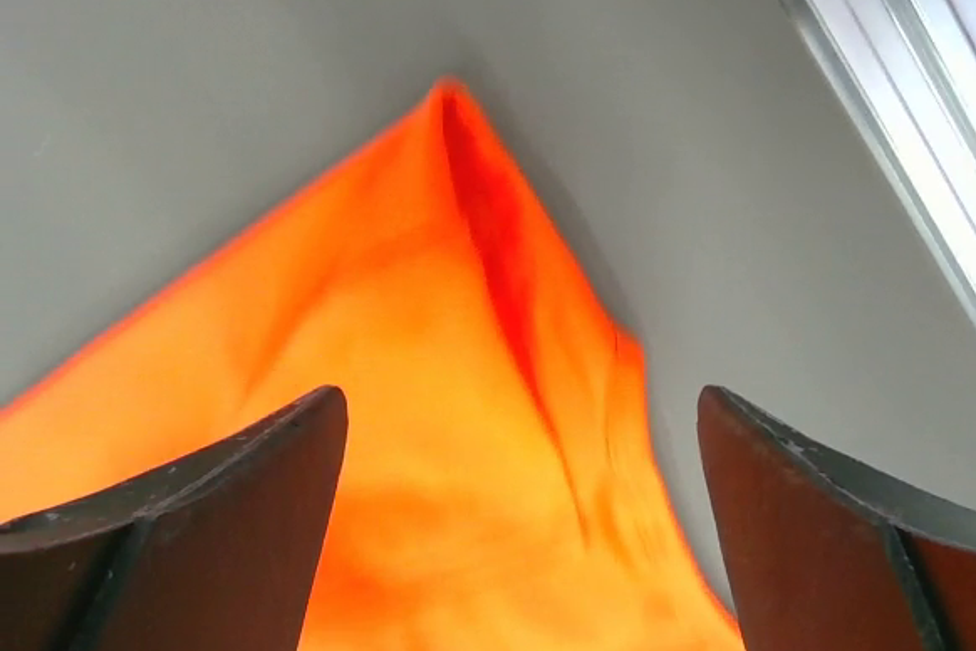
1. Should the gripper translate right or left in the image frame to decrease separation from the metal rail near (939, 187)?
right
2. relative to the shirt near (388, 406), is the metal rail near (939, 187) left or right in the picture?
right
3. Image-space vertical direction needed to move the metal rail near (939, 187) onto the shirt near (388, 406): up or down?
down
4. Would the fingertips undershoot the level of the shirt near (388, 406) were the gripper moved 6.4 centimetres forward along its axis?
no
